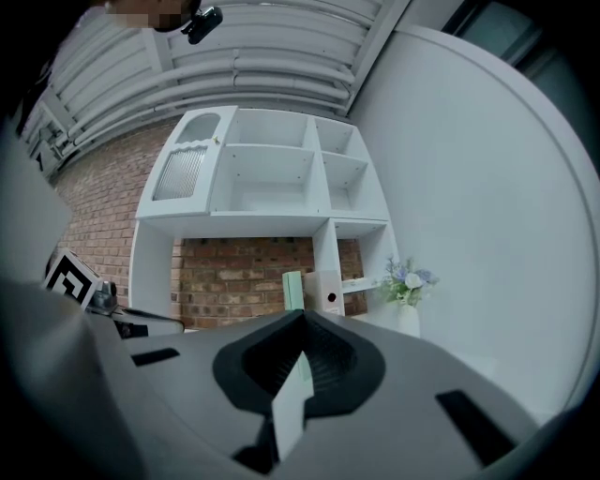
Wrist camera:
Operator: From the camera, how far is the point at (x=379, y=162)?
a) 121.6 centimetres
b) 85.0 centimetres
c) 248.4 centimetres
d) 173.8 centimetres
Robot: b
Operator: From the camera, how far is the point at (x=266, y=177)?
a) 115.7 centimetres
b) 70.0 centimetres
Robot: b
Operator: From the camera, how far is the point at (x=181, y=202)?
a) 25.8 centimetres
b) 36.7 centimetres
Robot: b
Operator: From the camera, how far is the point at (x=367, y=123)?
a) 62.9 centimetres
b) 43.0 centimetres
c) 91.9 centimetres
d) 134.2 centimetres
Robot: c
Operator: From the camera, how far is the point at (x=249, y=288)?
a) 111.1 centimetres
b) 64.8 centimetres
Robot: b
Operator: From the camera, how far is the point at (x=330, y=126)?
a) 45.3 centimetres
b) 69.0 centimetres
Robot: b
Operator: What depth does the camera see the point at (x=366, y=135) at?
a) 94.9 centimetres
b) 61.8 centimetres
Robot: a
